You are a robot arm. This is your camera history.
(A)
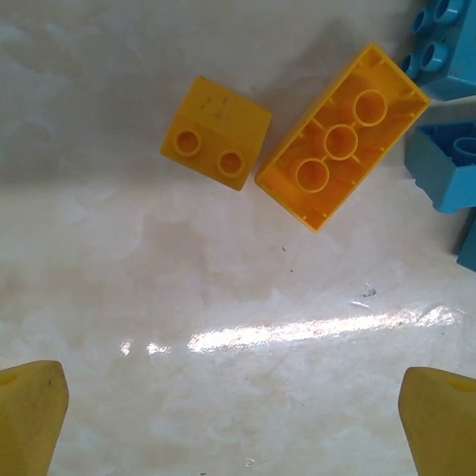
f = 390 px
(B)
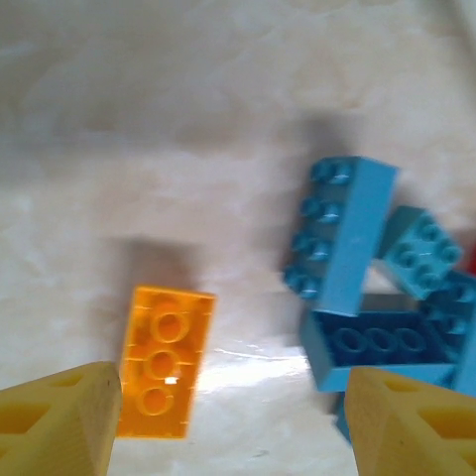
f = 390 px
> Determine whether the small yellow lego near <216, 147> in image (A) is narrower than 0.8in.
no
